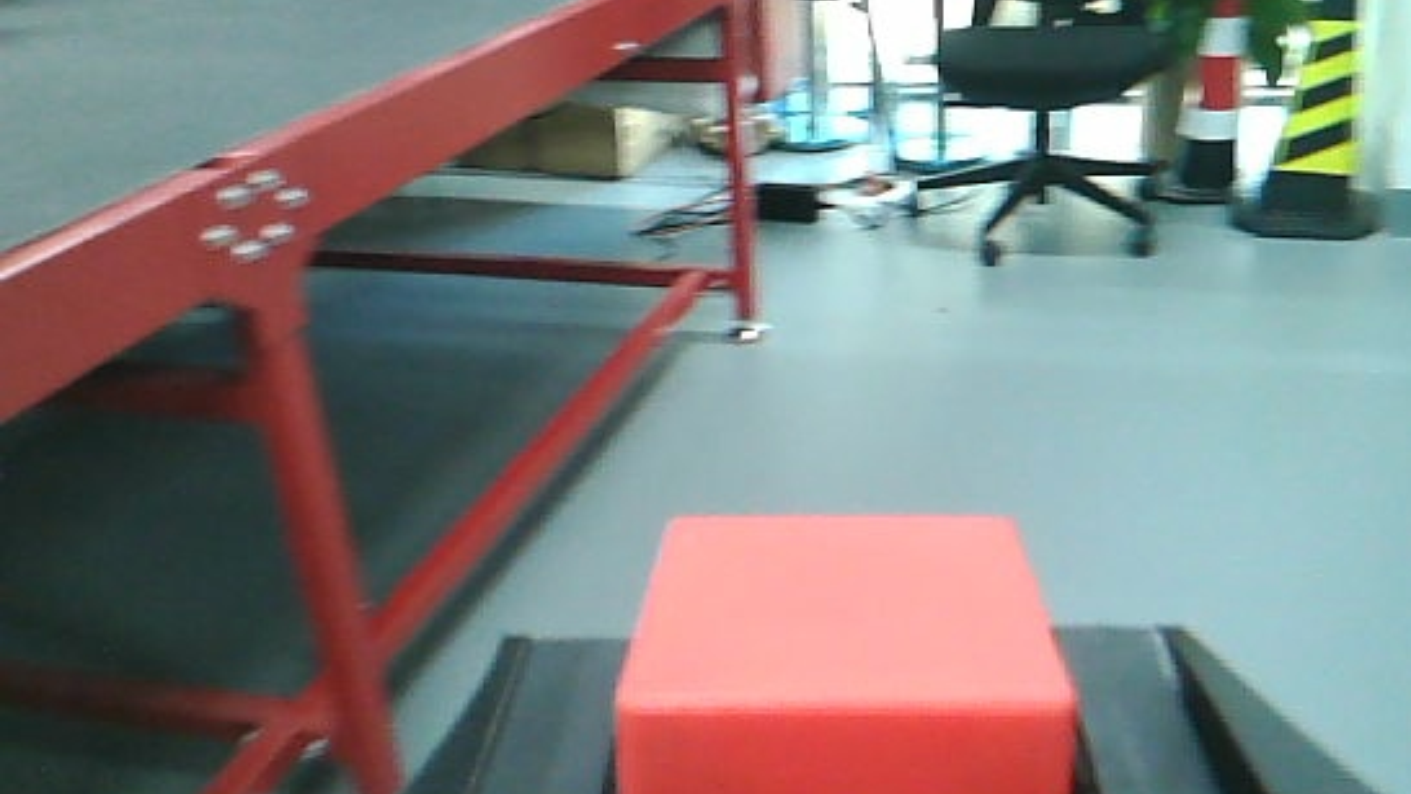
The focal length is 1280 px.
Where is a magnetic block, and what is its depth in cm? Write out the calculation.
Pixel: (846, 697)
Edge pixels: (618, 774), (1071, 774)
Span in the image = 1071 - 618 = 453 px
True span ≈ 3.3 cm
Depth = focal length × true span / span in the image = 1280 × 3.3 / 453 = 9.3 cm
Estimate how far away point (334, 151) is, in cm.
125.2
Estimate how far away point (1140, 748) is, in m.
0.09
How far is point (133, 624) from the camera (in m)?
1.84
